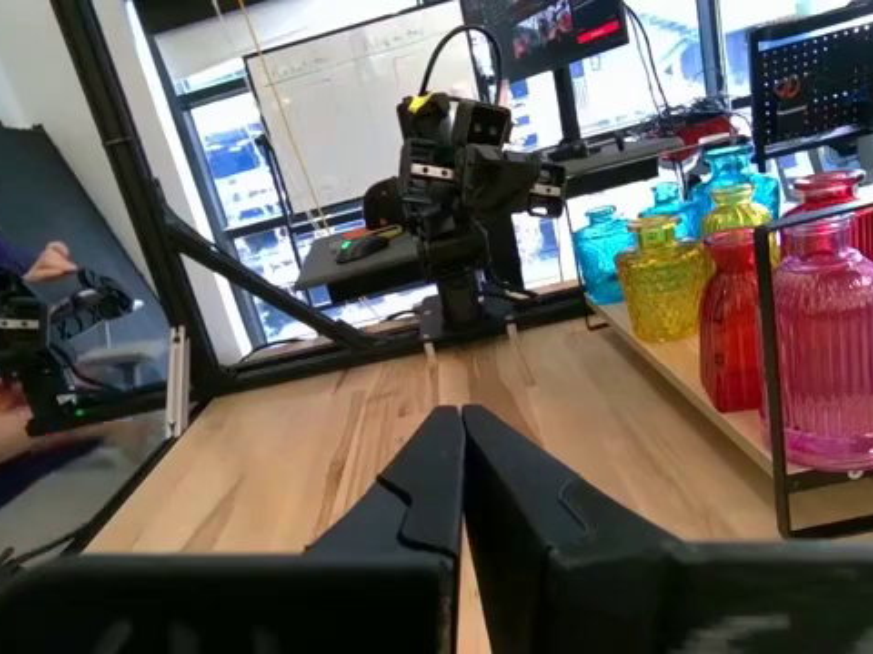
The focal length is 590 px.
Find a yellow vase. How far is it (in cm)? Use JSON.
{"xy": [662, 269], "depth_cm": 49.2}
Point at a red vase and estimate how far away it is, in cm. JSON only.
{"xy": [732, 366], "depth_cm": 37.3}
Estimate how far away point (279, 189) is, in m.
3.452
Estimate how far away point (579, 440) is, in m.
0.479
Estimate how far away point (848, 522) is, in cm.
32.4
